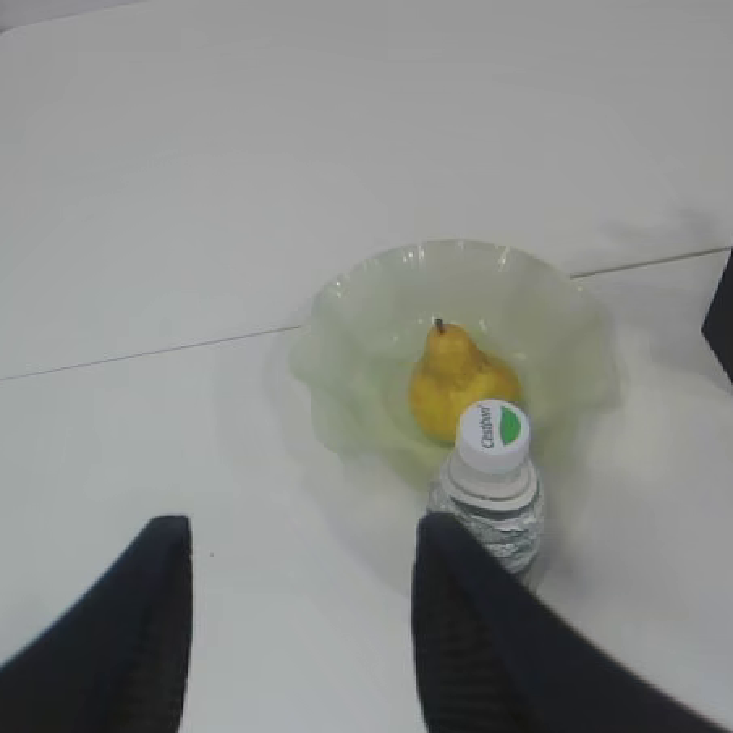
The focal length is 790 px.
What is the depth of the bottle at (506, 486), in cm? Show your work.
Actual span ≈ 5.1 cm
Edge pixels: (447, 461), (542, 501)
Apparent span = sqrt((542 - 447)^2 + (501 - 461)^2) = 103 px
Distance from the camera = focal length * actual span / apparent span = 790 * 5.1 / 103 = 39.1 cm
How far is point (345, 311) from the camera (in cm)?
60.5
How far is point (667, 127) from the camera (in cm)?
74.0
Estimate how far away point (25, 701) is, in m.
0.072
